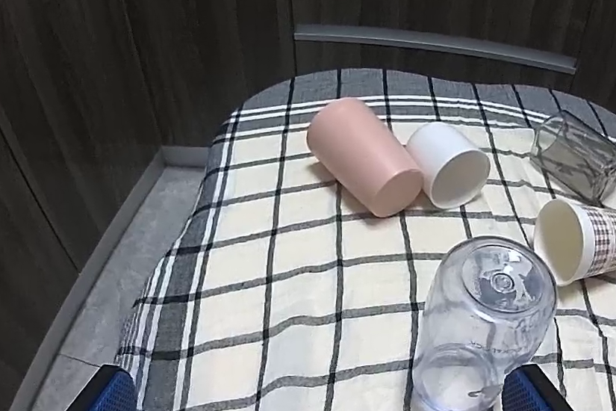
The pink cup at 351,139 — how wide is it in reality?

about 65 mm

need width of the white cup at 455,167

about 84 mm

How far off is the white cup at 455,167 from whoever took this picture?

about 396 mm

The pink cup at 351,139 — real length?

about 122 mm

